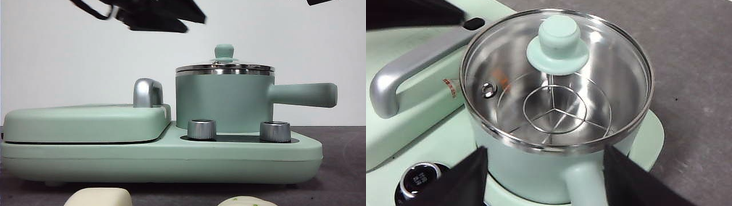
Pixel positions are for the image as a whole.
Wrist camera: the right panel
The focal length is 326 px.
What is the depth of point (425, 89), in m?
0.318
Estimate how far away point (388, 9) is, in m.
0.179
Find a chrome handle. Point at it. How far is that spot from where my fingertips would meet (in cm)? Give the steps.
Where the fingertips would meet: at (547, 156), depth ≈ 12.3 cm
Chrome handle: at (416, 59), depth ≈ 29.6 cm
Ahead = object depth − fingertip depth = 29.6 − 12.3 = 17.3 cm
Right of the fingertips ≈ -11.7 cm
Down from the fingertips ≈ -4.7 cm
Total distance = √(ahead² + right² + down²) = √(17.3² + (-11.7)² + (-4.7)²) = 21.4 cm
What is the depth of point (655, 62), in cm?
49.3
